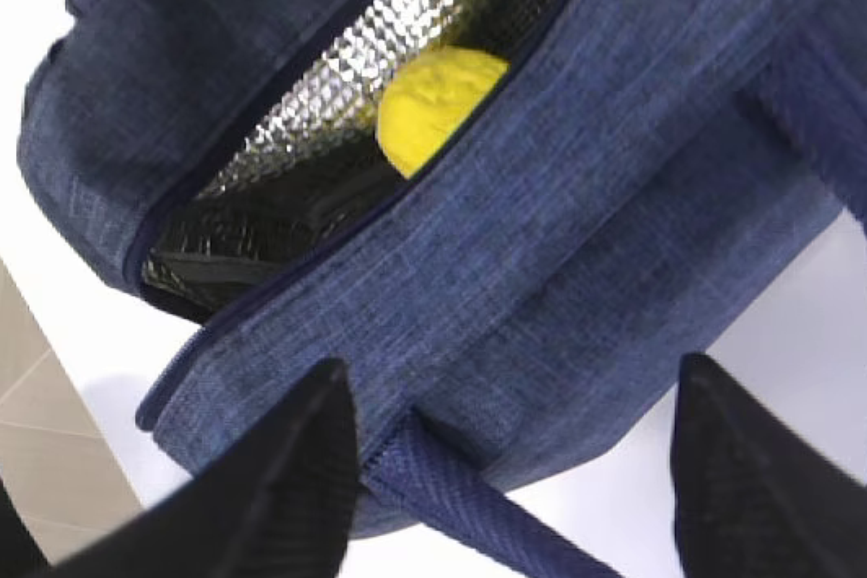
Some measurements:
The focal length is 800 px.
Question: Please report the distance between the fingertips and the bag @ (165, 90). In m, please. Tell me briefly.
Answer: roughly 0.141 m

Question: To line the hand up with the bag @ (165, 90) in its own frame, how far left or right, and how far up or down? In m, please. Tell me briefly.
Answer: It's 0.087 m left and 0.023 m up.

